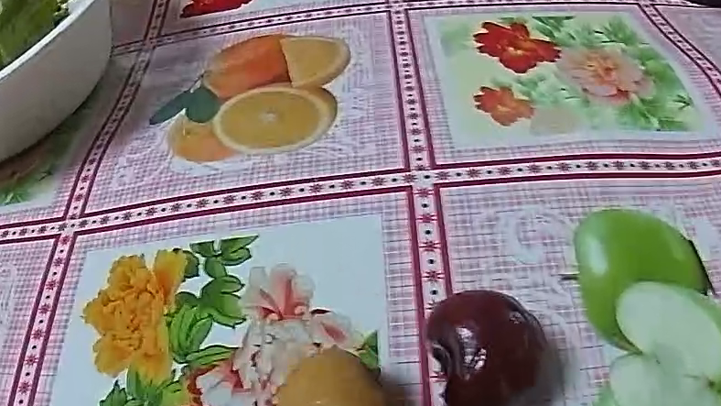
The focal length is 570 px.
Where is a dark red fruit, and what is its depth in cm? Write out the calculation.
Position in the image: (487, 356)
Edges: (439, 373), (547, 337)
Span in the image = √((547 − 439)² + (373 − 337)²) = 114 px
Physical span ≈ 2.5 cm
Distance = focal length × physical span ÷ span in the image = 570 × 2.5 ÷ 114 = 12.5 cm
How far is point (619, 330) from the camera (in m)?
0.13
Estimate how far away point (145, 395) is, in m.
0.15
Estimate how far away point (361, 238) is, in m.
0.16
